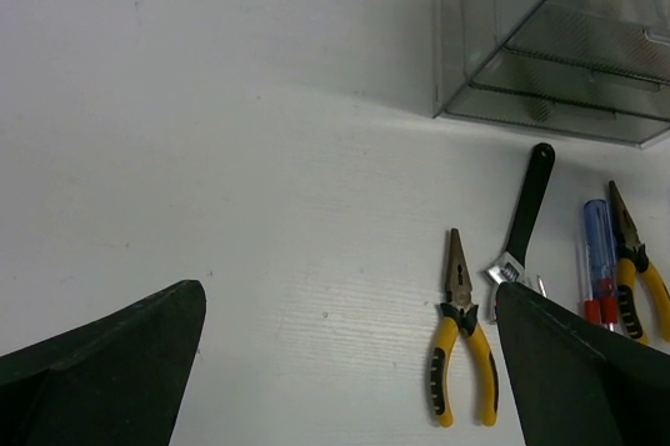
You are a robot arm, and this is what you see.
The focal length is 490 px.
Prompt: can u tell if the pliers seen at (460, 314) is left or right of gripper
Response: That's right.

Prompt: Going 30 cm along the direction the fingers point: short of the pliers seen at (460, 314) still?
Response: No.

